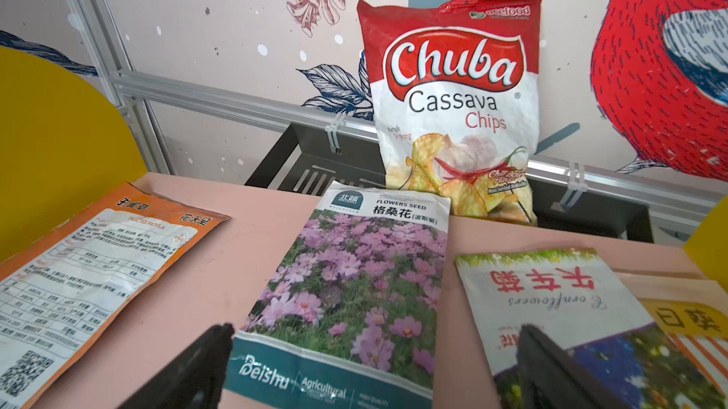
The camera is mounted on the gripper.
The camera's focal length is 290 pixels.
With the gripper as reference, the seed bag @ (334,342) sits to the left.
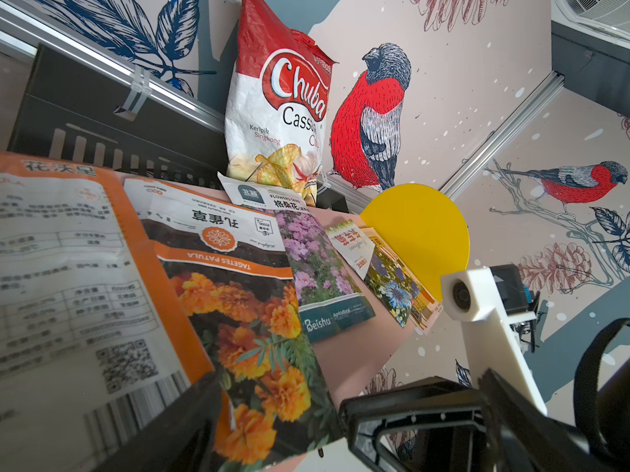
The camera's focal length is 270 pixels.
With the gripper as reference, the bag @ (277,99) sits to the left.
